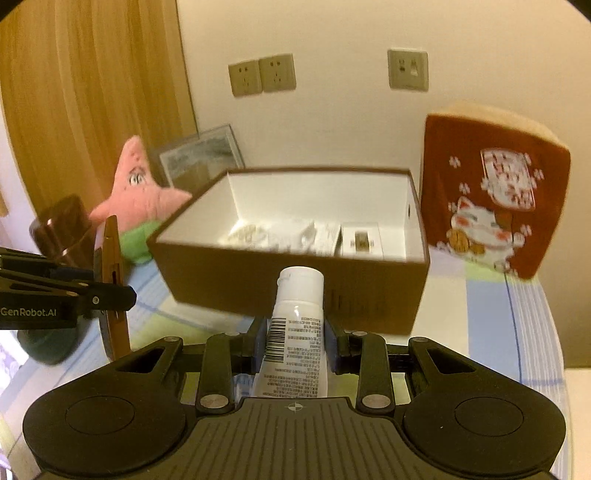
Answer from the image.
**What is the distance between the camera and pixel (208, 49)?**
approximately 0.537 m

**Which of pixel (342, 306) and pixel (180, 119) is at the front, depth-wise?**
pixel (342, 306)

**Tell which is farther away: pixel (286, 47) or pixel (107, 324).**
pixel (286, 47)

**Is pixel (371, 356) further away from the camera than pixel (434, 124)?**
no

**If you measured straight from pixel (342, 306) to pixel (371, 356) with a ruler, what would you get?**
approximately 0.218 m

